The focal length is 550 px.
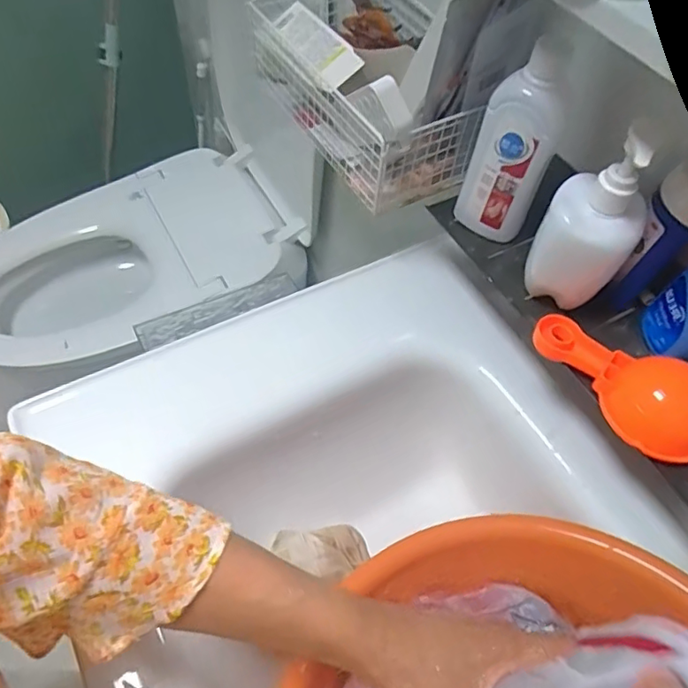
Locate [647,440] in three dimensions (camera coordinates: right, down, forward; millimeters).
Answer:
(208, 66, 379)

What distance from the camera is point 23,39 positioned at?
3.424ft

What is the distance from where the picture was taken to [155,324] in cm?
65.3

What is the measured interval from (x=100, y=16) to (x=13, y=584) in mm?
1063

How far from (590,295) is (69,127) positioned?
1.390 m

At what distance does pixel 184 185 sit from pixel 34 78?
0.377 meters

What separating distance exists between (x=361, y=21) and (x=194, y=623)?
1.847 feet

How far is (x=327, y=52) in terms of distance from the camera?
0.552m

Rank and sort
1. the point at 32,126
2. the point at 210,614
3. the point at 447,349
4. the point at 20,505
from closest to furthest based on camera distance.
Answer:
the point at 20,505 < the point at 210,614 < the point at 447,349 < the point at 32,126

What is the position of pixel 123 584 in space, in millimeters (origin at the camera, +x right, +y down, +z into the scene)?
(-108, 117, 270)

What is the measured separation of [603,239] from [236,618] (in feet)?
1.095

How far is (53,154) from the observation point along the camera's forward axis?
147.3 centimetres

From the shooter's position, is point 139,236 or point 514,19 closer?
point 514,19

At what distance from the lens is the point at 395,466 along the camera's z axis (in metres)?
0.553

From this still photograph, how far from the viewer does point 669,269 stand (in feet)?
1.354

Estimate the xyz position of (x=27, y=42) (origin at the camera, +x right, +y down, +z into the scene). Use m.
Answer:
(-0.605, -0.576, 1.056)

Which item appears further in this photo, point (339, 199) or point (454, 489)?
point (339, 199)

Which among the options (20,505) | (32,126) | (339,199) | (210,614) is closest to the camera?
(20,505)

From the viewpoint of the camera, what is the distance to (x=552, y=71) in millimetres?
380

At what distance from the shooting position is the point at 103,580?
0.875ft

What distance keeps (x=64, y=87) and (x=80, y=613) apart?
127.6cm

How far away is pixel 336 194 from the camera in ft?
3.190
